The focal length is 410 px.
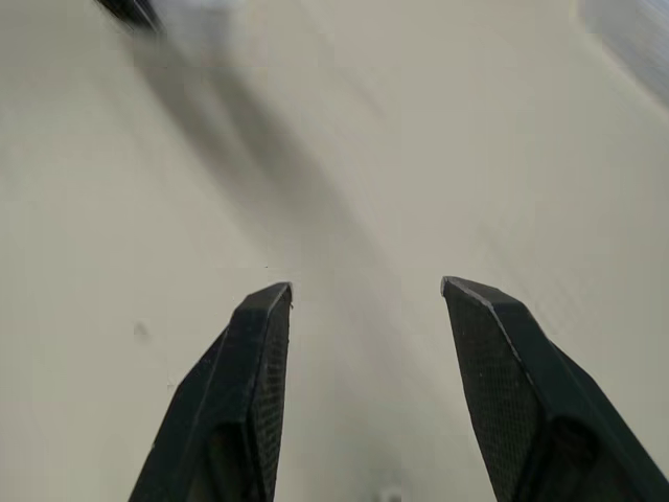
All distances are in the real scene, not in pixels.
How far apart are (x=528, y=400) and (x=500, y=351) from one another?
0.033 feet

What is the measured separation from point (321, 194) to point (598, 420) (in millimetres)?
244

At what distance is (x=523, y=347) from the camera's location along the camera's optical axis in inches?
2.58

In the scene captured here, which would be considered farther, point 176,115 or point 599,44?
point 599,44

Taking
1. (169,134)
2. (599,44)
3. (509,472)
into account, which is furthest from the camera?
(599,44)

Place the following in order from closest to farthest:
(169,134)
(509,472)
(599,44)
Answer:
1. (509,472)
2. (169,134)
3. (599,44)

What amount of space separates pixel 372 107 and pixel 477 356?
0.936 feet

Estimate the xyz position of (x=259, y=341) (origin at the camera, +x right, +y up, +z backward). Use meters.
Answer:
(-0.013, -0.015, -0.070)

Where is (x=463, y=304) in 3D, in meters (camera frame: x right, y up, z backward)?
(0.028, -0.011, -0.090)

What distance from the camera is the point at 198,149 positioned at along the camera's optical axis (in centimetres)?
28.5

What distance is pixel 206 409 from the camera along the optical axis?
0.198 ft

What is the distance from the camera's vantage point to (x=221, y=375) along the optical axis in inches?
2.55

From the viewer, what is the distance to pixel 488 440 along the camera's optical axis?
0.07m

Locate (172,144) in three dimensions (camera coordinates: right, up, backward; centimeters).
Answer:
(-11.3, 7.5, -28.2)

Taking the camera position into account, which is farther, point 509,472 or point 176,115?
point 176,115

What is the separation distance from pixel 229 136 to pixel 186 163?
0.04m

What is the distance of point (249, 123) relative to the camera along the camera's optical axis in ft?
0.99

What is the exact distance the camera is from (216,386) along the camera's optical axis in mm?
63

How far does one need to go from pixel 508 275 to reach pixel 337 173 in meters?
0.14

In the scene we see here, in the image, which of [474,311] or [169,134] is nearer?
[474,311]

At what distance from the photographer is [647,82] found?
0.39 metres

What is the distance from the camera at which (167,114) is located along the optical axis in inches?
11.49
